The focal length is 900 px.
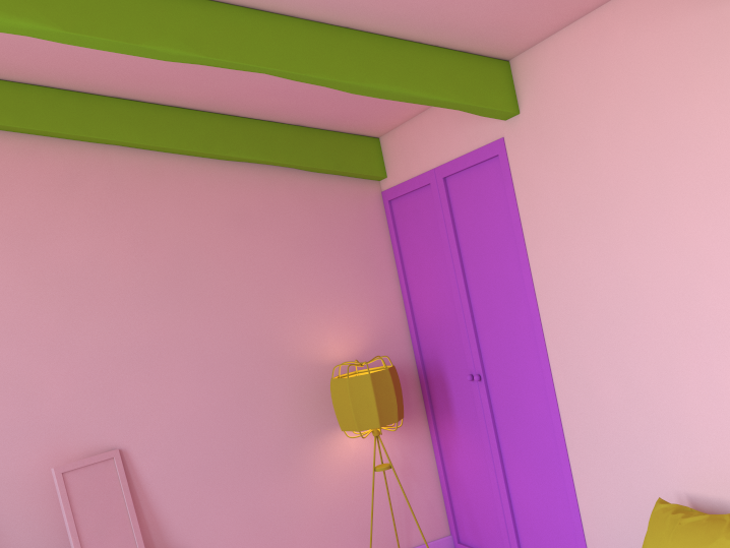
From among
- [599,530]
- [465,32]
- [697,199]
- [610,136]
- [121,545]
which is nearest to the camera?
[697,199]

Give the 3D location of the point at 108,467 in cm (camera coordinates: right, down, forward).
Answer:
(-153, 116, 544)

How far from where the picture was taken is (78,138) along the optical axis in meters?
5.57

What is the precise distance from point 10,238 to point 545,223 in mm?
3134

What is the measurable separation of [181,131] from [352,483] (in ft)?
8.42

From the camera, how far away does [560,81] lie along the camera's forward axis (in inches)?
168

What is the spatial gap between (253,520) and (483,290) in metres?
2.11

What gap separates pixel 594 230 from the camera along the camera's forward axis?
13.9 feet

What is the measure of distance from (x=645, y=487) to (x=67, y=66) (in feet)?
12.4

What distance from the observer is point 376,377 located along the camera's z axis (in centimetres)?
566

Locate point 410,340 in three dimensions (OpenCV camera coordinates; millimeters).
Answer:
(319, 465, 6330)

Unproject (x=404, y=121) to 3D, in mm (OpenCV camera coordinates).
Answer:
(254, -983, 5818)

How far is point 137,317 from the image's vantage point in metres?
5.66

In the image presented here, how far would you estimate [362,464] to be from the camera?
612cm

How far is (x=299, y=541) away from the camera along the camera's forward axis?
19.4 ft

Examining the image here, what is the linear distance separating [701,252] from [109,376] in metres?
3.58

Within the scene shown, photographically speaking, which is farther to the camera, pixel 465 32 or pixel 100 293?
pixel 100 293

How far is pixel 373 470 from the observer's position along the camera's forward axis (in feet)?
19.0

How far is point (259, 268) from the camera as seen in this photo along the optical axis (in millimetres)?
5976

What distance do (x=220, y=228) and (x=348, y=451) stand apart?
1.72m

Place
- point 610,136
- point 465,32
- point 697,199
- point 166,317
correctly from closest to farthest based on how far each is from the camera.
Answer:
point 697,199
point 610,136
point 465,32
point 166,317

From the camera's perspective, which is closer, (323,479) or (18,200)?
(18,200)

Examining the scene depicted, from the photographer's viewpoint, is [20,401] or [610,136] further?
[20,401]
